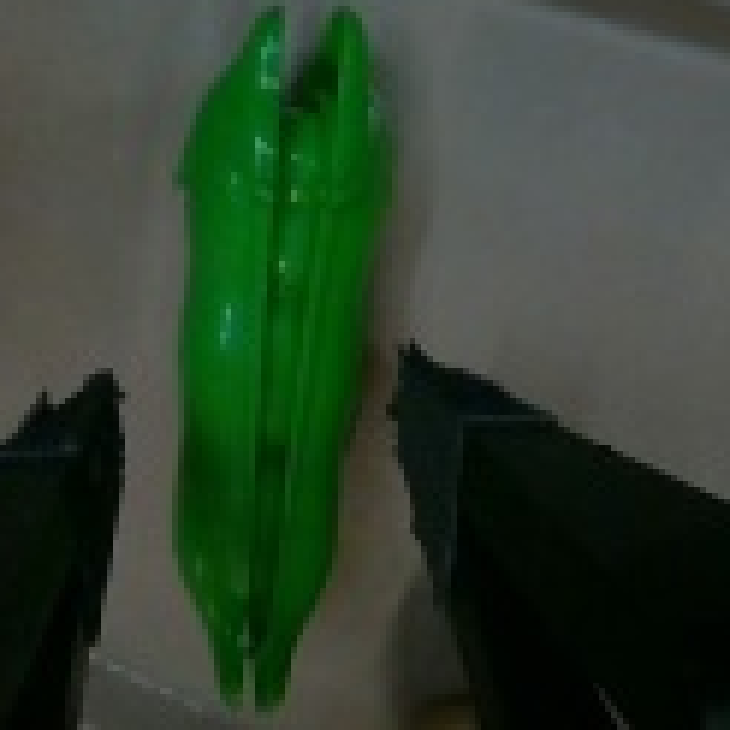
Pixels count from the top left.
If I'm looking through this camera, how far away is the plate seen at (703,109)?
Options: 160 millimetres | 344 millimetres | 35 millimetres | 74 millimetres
160 millimetres
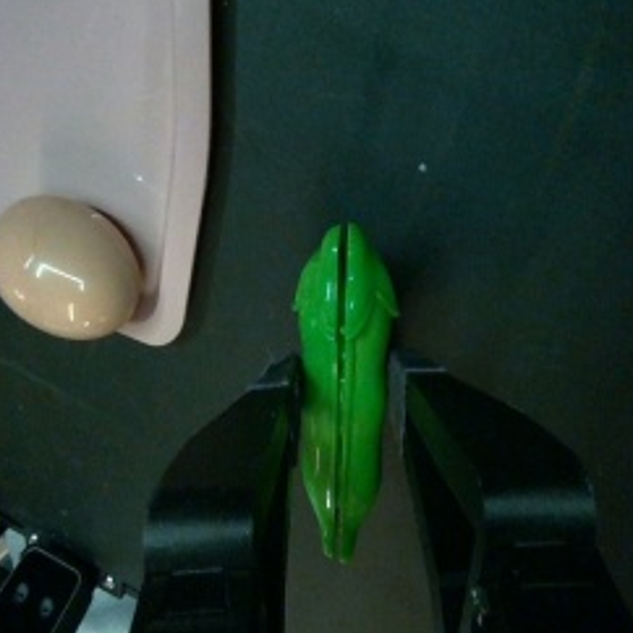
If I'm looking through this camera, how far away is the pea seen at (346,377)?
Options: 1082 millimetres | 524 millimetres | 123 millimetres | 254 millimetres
123 millimetres
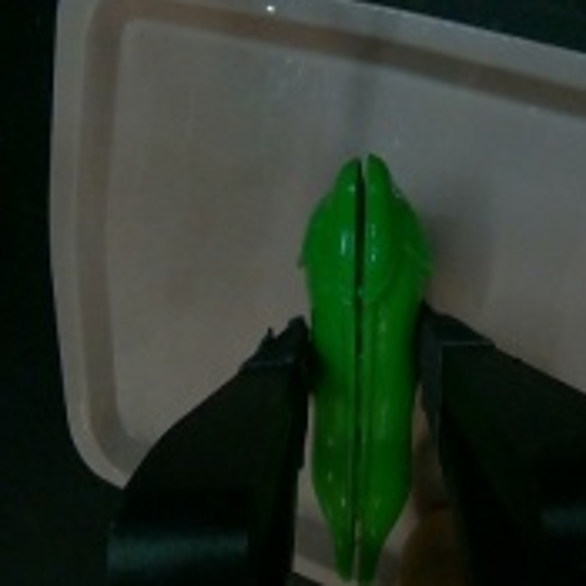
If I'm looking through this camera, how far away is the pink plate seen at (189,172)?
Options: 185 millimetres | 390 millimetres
185 millimetres
